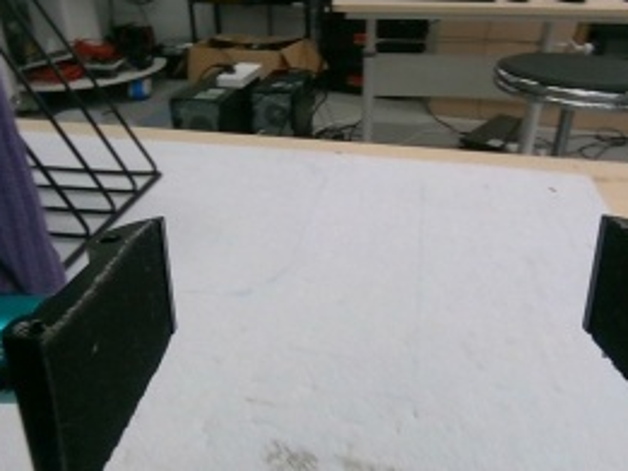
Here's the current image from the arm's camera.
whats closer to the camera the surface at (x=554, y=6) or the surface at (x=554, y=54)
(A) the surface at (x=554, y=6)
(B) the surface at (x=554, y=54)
(B)
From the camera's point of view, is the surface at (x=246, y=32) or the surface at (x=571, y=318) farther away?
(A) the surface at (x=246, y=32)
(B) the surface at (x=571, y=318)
(A)
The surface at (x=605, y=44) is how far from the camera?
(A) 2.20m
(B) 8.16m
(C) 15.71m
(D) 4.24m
(A)
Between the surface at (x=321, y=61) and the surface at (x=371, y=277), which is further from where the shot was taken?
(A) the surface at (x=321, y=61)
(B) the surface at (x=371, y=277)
(A)
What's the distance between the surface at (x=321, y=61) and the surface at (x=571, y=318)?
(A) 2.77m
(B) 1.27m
(A)
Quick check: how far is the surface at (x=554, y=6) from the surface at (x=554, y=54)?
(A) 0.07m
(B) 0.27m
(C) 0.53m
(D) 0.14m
(B)
